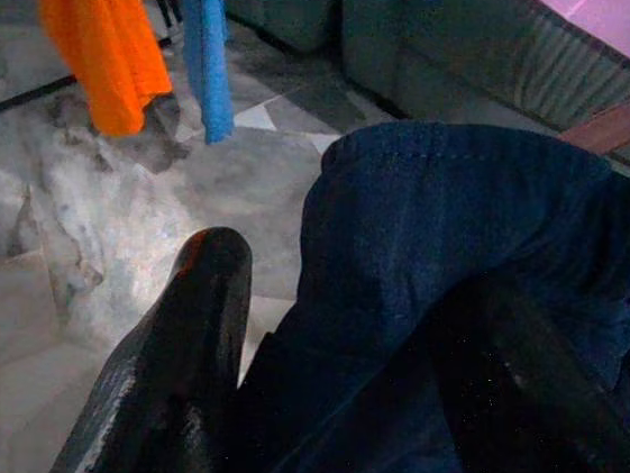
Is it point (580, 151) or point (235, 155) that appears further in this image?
point (235, 155)

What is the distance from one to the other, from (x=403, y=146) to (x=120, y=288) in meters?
0.820

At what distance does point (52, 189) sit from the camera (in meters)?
0.911

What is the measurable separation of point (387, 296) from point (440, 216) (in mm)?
17

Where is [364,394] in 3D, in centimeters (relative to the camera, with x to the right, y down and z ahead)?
(0.9, 2.8, 8.2)

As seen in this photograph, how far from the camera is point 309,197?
0.298 feet

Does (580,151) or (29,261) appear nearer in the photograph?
(580,151)

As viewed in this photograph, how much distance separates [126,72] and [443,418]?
0.717m

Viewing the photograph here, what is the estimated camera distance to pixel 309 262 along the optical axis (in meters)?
0.084

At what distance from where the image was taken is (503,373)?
65mm

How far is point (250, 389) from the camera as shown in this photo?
0.075 metres

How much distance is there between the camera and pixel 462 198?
80mm

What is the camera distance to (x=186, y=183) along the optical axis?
956mm

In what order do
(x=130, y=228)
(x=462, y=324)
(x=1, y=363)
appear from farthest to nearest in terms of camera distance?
(x=130, y=228)
(x=1, y=363)
(x=462, y=324)

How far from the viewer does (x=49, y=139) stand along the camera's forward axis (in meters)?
0.985

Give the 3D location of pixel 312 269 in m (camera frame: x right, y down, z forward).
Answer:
(0.000, 0.006, 0.083)

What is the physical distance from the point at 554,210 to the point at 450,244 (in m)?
0.022

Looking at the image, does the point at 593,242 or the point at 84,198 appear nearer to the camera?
the point at 593,242

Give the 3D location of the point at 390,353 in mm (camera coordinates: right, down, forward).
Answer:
(13, 20, 79)

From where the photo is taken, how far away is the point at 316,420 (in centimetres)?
7.5

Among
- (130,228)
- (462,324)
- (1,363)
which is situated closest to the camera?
(462,324)

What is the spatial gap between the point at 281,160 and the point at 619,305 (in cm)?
96.4
